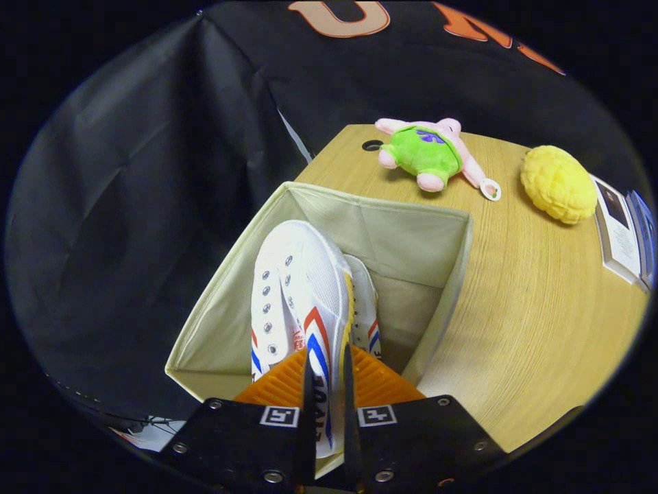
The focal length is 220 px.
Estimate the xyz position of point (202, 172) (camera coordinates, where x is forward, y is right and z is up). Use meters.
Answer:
(0.677, -0.453, 0.312)

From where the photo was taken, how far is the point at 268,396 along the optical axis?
7.7 cm

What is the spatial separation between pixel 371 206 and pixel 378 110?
71.4cm

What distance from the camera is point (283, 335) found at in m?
0.135

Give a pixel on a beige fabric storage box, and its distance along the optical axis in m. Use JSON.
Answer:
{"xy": [419, 239], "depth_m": 0.211}

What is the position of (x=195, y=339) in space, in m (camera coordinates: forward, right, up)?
(0.196, -0.147, -0.114)

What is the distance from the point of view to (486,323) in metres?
0.240

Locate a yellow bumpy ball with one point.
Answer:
[558,184]

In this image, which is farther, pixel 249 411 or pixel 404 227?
pixel 404 227

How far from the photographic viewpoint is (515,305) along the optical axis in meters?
0.232

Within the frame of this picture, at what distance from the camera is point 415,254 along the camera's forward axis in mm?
235

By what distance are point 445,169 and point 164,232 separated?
2.735 feet

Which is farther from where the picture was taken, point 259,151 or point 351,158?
point 259,151

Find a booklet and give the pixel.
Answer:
[619, 232]

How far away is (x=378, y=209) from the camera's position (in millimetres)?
205

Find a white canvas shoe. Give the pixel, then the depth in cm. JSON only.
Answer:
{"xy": [303, 280], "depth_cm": 13.9}

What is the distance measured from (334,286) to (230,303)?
151 mm

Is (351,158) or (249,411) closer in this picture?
(249,411)

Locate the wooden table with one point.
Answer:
[530,309]

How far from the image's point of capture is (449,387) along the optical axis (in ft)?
0.688

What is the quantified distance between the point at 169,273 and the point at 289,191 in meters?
0.713

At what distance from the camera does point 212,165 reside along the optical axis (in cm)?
69.7
